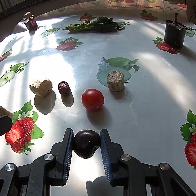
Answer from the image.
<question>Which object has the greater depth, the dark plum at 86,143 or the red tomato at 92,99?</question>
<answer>The red tomato.</answer>
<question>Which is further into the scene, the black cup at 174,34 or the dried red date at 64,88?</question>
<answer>The black cup.</answer>
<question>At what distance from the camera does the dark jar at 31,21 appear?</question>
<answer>52.8 centimeters.</answer>
